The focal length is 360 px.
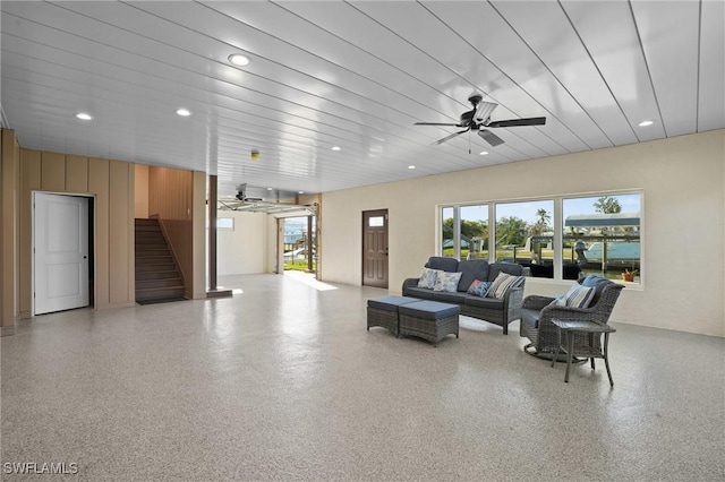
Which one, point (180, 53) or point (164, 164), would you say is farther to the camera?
point (164, 164)

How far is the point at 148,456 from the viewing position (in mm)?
2164

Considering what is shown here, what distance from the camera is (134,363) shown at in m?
3.68

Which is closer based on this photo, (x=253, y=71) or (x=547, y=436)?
(x=547, y=436)

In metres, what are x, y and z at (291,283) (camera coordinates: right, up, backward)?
(-2.00, -1.20, -10.26)

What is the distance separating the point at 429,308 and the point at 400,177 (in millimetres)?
4386

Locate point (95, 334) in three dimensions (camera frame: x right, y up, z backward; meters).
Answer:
(-3.52, -1.23, -4.78)

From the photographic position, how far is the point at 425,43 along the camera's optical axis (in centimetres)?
271

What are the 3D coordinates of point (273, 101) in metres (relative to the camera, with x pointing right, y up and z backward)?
(-0.92, 1.45, -3.77)

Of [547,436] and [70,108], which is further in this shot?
[70,108]

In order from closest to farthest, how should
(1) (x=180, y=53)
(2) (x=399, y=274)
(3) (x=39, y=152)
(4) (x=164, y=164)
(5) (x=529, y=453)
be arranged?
(5) (x=529, y=453) < (1) (x=180, y=53) < (3) (x=39, y=152) < (4) (x=164, y=164) < (2) (x=399, y=274)

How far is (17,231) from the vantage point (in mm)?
5488

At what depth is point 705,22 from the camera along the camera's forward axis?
2.45m

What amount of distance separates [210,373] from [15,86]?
3.23 metres

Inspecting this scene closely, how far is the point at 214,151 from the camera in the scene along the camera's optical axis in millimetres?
5828

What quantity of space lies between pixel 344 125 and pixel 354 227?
5.50 meters

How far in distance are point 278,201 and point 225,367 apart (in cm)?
934

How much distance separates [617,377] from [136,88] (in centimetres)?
531

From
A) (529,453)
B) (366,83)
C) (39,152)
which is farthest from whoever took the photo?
(39,152)

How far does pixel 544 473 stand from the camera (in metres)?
2.03

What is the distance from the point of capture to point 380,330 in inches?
198

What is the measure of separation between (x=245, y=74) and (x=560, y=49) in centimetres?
257

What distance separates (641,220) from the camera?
536cm
